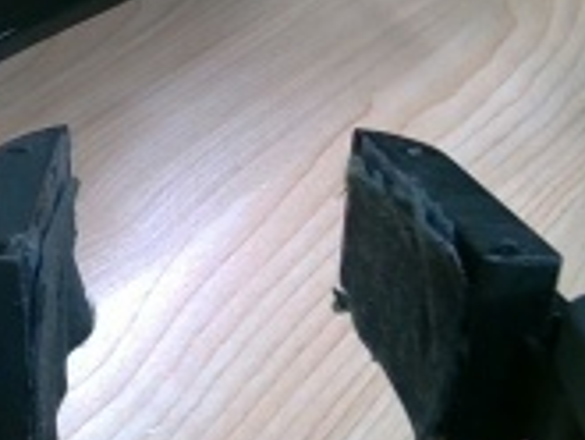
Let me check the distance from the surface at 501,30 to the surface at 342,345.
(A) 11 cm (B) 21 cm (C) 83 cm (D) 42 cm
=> (B)
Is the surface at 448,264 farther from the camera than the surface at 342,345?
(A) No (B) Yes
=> (A)
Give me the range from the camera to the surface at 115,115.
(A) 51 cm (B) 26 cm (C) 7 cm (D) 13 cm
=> (B)
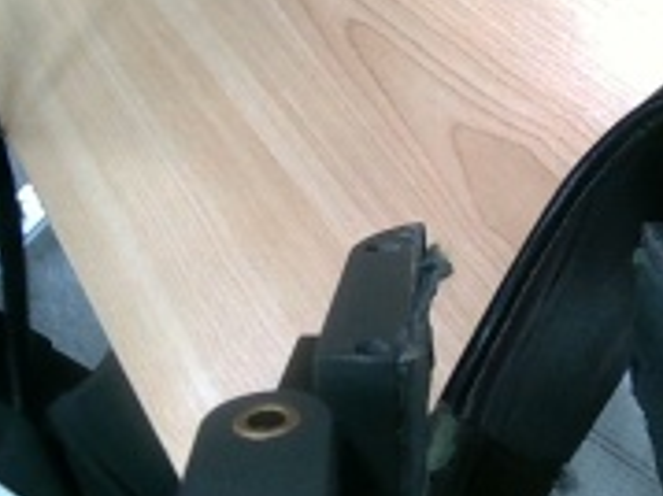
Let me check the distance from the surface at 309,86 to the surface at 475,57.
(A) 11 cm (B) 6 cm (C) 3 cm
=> (B)
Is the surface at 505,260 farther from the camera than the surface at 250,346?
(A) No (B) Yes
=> (A)
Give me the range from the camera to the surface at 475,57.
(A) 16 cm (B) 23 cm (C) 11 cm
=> (B)
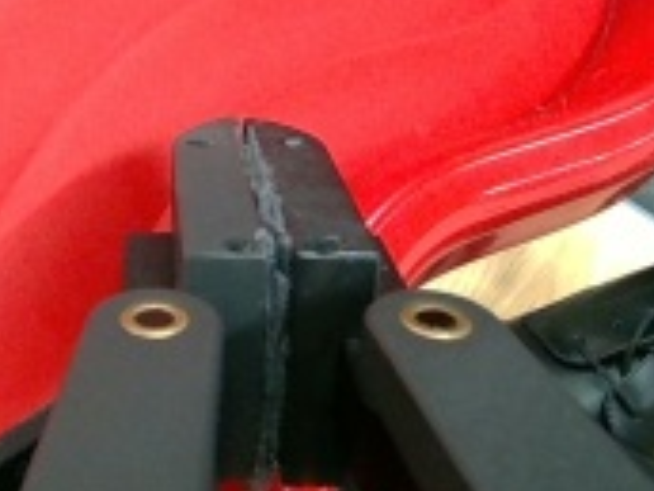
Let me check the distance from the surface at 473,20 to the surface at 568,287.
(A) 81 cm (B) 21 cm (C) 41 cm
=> (C)
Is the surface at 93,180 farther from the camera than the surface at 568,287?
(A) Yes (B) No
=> (B)
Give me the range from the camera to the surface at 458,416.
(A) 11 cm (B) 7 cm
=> (B)
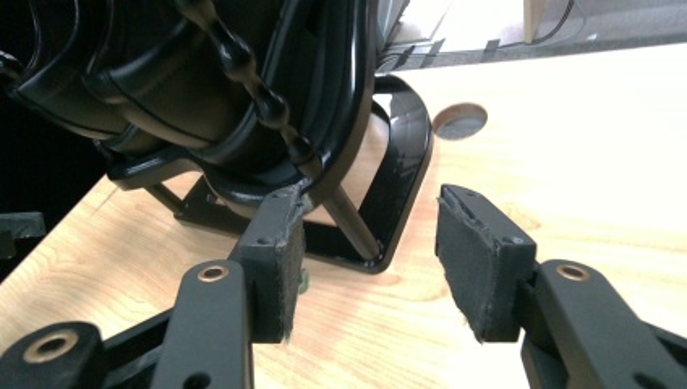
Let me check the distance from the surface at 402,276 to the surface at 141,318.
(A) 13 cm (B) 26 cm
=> (B)
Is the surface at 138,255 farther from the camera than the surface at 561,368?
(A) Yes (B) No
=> (A)
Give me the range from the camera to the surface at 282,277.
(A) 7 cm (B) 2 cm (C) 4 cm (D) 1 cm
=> (A)
